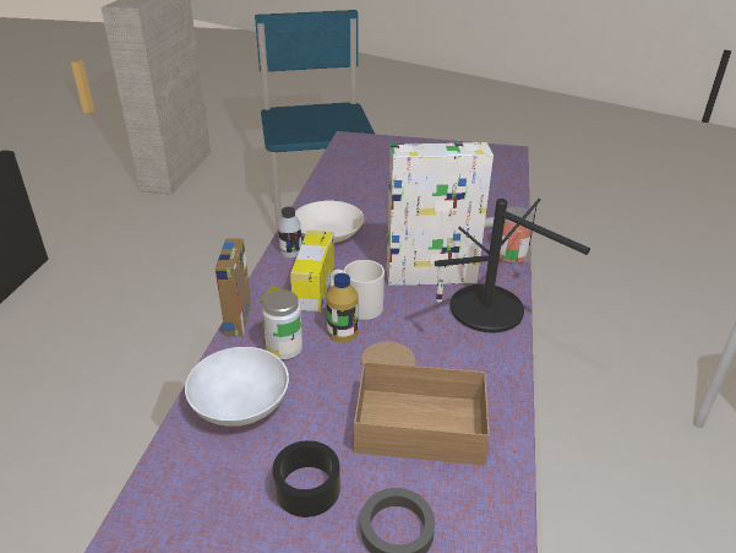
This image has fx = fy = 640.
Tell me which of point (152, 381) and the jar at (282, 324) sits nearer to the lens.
The jar at (282, 324) is nearer.
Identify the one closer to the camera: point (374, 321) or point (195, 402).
Point (195, 402) is nearer the lens.
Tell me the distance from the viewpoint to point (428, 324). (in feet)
Approximately 4.2 feet.
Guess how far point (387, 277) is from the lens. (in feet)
Somewhere near 4.7 feet.
